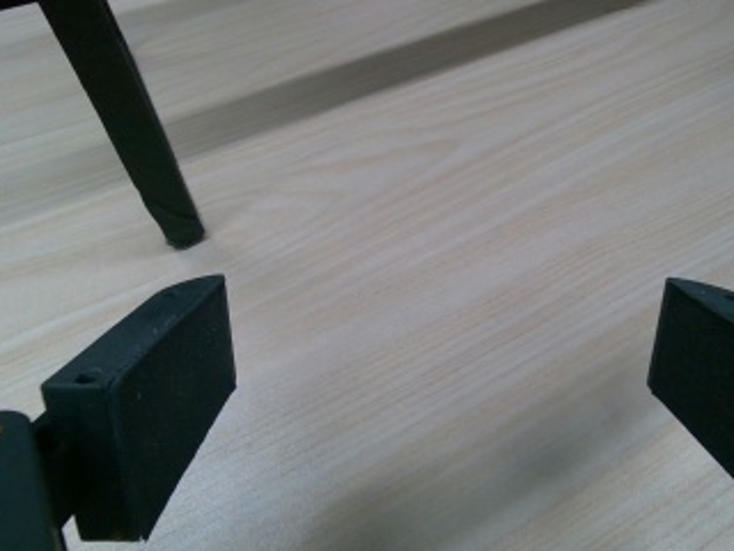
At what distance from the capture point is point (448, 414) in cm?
17.5

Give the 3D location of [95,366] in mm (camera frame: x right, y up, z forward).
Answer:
(-37, -12, 70)

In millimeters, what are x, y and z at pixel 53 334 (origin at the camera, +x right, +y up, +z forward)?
(-132, -25, 218)

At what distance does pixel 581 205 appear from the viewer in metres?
0.237

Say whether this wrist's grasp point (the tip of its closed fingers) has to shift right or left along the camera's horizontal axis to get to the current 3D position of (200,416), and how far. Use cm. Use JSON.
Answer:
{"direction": "left", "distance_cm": 4.6}

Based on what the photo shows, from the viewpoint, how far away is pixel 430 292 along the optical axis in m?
0.212

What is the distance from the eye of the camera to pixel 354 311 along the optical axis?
0.211 metres

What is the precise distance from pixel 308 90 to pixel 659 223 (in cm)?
23.2

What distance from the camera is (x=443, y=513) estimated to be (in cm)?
15.4

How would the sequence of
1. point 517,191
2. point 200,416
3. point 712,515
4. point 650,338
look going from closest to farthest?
point 200,416, point 712,515, point 650,338, point 517,191

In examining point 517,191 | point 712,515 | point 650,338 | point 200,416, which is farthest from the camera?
point 517,191

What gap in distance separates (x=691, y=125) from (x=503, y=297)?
0.171 metres

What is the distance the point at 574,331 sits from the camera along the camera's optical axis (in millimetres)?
192

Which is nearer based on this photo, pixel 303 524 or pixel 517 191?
pixel 303 524

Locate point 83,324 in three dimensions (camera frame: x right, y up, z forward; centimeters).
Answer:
(-12.1, -2.1, 21.9)

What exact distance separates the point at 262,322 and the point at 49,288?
107 mm

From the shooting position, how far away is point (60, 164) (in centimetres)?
31.0

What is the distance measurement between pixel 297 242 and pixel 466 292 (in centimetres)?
8.5

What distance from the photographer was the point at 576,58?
331 millimetres

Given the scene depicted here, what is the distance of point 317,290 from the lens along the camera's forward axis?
0.220 m

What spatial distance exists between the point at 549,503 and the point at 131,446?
130 millimetres

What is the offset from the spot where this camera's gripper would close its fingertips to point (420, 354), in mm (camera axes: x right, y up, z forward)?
(5, -23, 80)

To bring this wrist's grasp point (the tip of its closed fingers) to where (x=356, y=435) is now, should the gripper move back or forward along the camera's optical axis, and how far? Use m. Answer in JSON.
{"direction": "forward", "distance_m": 0.062}

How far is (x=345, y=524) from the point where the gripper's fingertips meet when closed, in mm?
86

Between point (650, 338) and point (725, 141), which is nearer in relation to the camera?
point (650, 338)

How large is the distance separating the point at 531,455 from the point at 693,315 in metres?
0.094

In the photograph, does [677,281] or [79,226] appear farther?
[79,226]
